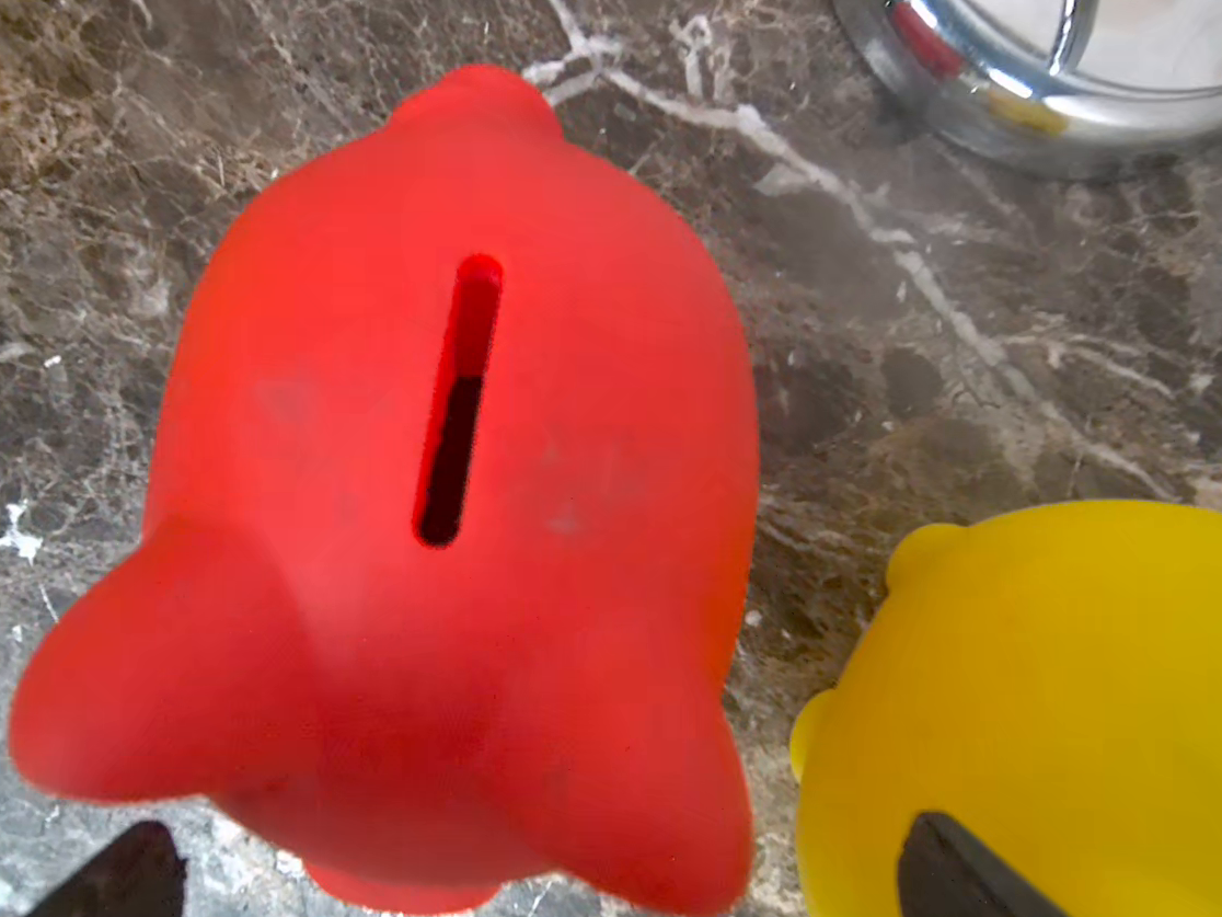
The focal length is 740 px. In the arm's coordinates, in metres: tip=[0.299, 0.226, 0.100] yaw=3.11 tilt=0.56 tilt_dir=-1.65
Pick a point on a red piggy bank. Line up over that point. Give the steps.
Red piggy bank: pixel (406, 633)
Where the gripper would land: (542, 865)
Offset right in the image ≈ -0.016 m
Offset up in the image ≈ 0.030 m
Image right, in the arm's axes = (cos(yaw), sin(yaw)) = (cos(3.11), sin(3.11)) = (-1.000, 0.032)
Image up, in the arm's axes = (-sin(yaw), cos(yaw)) = (-0.032, -1.000)
Move = offset right · image right + offset up · image up = -0.016 · (-1.000, 0.032) + 0.030 · (-0.032, -1.000) = (0.015, -0.031) m
Goal = tip + move = (0.299, 0.226) + (0.015, -0.031) = (0.314, 0.195) m
Distance to move = √(0.015² + (-0.031)²) = 0.034 m
Lined up before moving (within 0.02 m)? 0.034 ≥ 0.02, so no
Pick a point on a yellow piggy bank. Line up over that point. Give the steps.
Yellow piggy bank: pixel (1195, 807)
Where the gripper would land: (542, 865)
Offset right in the image ≈ 0.085 m
Offset up in the image ≈ 0.007 m
Image right, in the arm's axes = (cos(yaw), sin(yaw)) = (cos(3.11), sin(3.11)) = (-1.000, 0.032)
Image up, in the arm's axes = (-sin(yaw), cos(yaw)) = (-0.032, -1.000)
Move = offset right · image right + offset up · image up = 0.085 · (-1.000, 0.032) + 0.007 · (-0.032, -1.000) = (-0.085, -0.004) m
Goal = tip + move = (0.299, 0.226) + (-0.085, -0.004) = (0.214, 0.222) m
Distance to move = √((-0.085)² + (-0.004)²) = 0.085 m
Lined up before moving (within 0.02 m)? 0.085 ≥ 0.02, so no
